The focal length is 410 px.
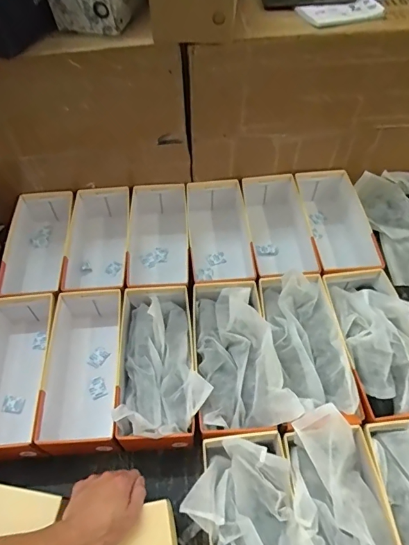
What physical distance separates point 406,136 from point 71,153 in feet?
2.431

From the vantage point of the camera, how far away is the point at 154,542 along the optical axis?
545 mm

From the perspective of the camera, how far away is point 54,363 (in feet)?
2.623

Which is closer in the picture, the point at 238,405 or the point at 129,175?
the point at 238,405

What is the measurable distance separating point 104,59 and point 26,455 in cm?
68.1

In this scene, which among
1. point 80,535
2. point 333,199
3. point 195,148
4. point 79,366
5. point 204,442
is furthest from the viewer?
point 333,199

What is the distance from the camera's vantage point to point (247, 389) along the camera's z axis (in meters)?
0.686

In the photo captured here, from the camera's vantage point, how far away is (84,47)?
0.716 metres

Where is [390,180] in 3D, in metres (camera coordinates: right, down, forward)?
(0.438, -0.218, 0.986)

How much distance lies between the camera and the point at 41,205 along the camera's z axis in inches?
38.99

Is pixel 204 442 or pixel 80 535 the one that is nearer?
pixel 80 535

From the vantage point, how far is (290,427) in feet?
2.104

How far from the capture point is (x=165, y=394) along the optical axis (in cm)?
67.1

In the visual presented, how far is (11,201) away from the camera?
3.306ft

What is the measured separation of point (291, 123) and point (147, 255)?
0.422m

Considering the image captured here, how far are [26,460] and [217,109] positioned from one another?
0.729 m

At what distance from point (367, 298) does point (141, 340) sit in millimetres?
418

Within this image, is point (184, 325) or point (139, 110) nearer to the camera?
point (184, 325)

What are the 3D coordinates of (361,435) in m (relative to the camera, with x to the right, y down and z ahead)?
(0.240, 0.250, 0.637)

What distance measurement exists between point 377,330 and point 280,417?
9.23 inches

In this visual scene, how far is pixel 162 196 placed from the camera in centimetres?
98.1

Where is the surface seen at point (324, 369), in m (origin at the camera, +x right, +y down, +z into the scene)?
(0.204, 0.165, 0.705)

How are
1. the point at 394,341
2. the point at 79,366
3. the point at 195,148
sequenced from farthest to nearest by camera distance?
1. the point at 195,148
2. the point at 79,366
3. the point at 394,341
